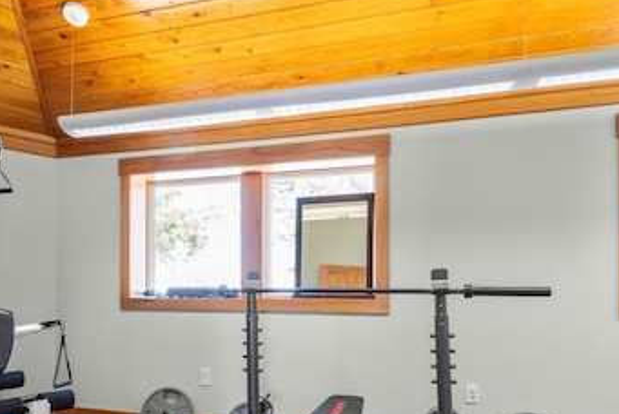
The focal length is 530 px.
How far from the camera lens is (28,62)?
12.1ft

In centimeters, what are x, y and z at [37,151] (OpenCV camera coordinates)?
(-217, -43, 409)

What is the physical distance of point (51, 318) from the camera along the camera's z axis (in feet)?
13.2

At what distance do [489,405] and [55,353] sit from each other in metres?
3.22

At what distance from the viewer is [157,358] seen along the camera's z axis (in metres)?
3.82

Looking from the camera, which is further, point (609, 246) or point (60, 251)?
point (60, 251)

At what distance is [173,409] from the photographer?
11.9ft

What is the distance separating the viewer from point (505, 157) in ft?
11.4

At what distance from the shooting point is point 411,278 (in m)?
3.52

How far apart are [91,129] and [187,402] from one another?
200 centimetres

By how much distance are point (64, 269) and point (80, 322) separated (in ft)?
1.48

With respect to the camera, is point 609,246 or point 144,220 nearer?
point 609,246

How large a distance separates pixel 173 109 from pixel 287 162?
1.03 metres

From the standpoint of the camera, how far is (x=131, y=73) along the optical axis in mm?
3738

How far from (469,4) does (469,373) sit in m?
2.15

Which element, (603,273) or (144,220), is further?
(144,220)

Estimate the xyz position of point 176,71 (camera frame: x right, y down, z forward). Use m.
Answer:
(-0.92, -0.91, 3.70)

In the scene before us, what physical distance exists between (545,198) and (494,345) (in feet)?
3.09

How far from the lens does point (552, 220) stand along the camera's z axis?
3.37 metres

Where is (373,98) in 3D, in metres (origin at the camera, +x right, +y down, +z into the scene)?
(0.31, -0.55, 2.91)

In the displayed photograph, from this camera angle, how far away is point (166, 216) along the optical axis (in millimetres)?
4221
